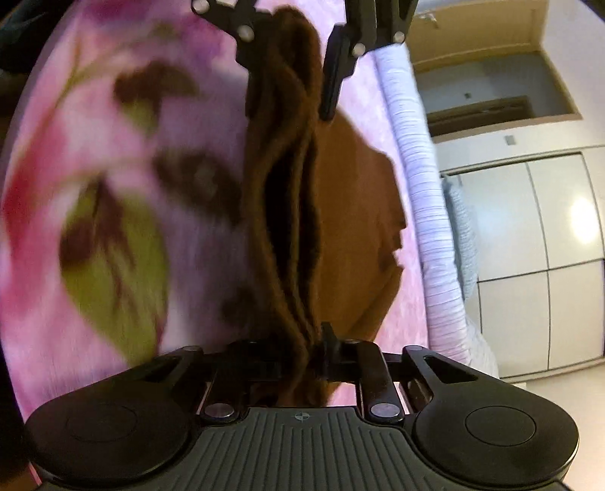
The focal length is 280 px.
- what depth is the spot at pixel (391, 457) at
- Roughly 0.042m from the viewpoint.
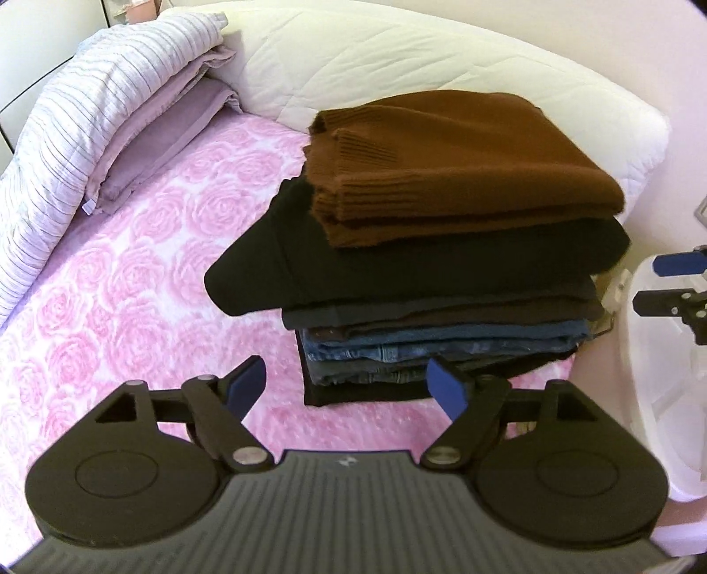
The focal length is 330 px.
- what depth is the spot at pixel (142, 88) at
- Roughly 0.452m from the viewpoint.
